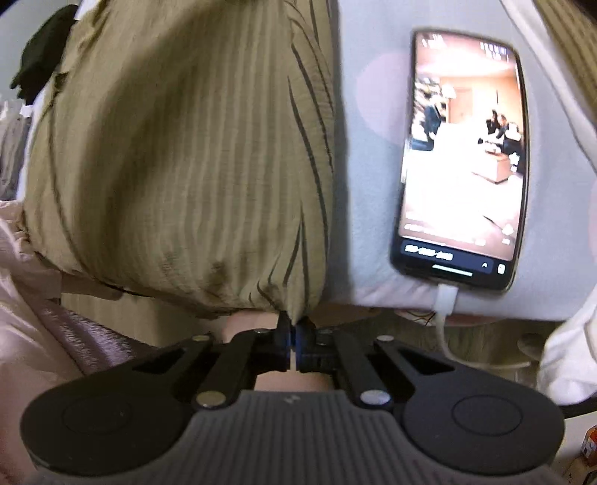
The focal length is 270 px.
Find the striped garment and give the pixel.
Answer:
[186,168]

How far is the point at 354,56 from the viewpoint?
0.496ft

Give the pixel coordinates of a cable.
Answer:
(446,302)

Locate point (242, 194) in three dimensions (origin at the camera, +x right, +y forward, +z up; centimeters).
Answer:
(-3.1, 17.1, 3.7)

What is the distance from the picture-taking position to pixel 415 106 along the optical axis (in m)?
0.13

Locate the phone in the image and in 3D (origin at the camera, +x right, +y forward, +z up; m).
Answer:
(463, 157), at (0.090, 0.124, 0.051)

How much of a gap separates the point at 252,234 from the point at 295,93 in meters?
0.09

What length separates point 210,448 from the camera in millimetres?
41

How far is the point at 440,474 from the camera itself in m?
0.03

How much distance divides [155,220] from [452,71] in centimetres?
22.2

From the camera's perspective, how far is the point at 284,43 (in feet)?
0.50

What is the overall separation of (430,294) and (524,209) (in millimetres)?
74

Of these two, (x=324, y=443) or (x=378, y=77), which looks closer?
(x=324, y=443)

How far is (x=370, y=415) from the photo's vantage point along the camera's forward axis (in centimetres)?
5.1

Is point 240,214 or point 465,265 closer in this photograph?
point 465,265

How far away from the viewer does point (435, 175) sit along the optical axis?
130 millimetres

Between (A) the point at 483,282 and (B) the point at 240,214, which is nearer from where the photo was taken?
(A) the point at 483,282

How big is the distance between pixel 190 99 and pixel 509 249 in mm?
225

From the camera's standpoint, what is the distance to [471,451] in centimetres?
3.5

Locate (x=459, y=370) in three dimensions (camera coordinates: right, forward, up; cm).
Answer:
(4.5, 6.2, -3.1)
